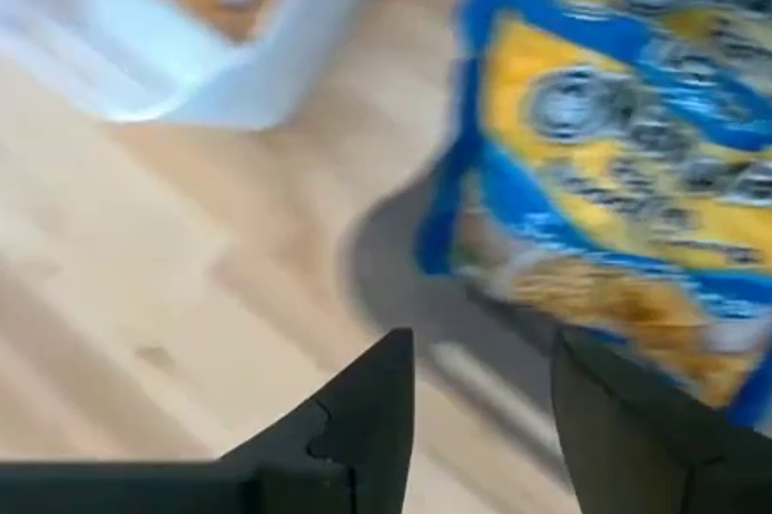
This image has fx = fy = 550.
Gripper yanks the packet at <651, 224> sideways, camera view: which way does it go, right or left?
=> left
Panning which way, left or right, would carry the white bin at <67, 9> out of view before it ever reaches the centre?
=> right
